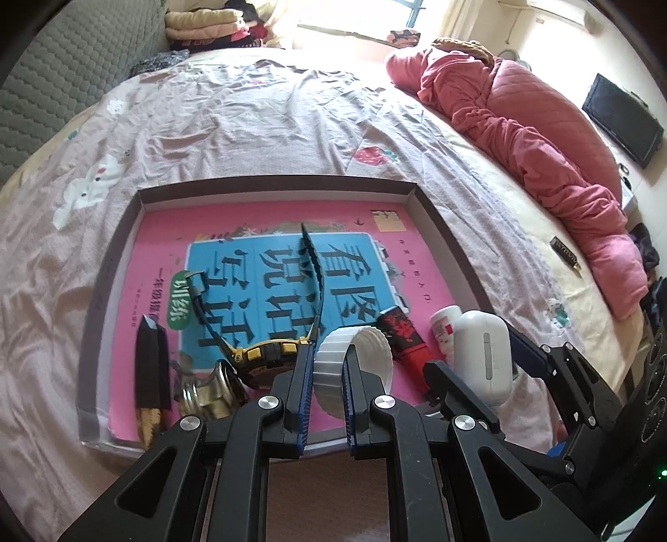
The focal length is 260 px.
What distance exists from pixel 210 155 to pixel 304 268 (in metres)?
0.230

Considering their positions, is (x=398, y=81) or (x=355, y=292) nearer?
(x=355, y=292)

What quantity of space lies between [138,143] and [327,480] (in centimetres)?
46.4

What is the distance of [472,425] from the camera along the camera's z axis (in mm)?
63

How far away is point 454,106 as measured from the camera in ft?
1.912

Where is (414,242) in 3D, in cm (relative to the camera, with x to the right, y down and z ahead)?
(8.6, -4.4, 24.9)

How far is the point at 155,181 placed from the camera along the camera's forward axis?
251mm

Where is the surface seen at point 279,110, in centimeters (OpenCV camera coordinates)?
(-9.0, -31.7, 38.1)

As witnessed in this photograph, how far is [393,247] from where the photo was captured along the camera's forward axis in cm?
24.1

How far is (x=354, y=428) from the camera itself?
0.072 metres

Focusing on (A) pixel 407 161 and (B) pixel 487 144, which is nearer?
(A) pixel 407 161

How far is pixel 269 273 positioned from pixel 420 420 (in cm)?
15.8

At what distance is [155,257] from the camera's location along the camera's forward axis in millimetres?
185

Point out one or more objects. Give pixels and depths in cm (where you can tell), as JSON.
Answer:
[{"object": "pink quilt", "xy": [542, 137]}, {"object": "white ribbed cap", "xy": [367, 350], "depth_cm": 12.9}, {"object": "pink patterned sheet", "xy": [250, 116], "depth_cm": 35.6}, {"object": "small white bottle", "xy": [444, 329], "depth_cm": 17.4}, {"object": "shallow grey tray", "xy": [275, 185], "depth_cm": 23.3}, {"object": "red tube", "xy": [407, 342], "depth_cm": 17.4}]

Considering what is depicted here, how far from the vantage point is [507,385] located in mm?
113

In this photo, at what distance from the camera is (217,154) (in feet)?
0.957

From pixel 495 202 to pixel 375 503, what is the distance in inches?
18.33

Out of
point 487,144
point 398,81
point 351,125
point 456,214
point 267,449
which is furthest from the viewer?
point 398,81
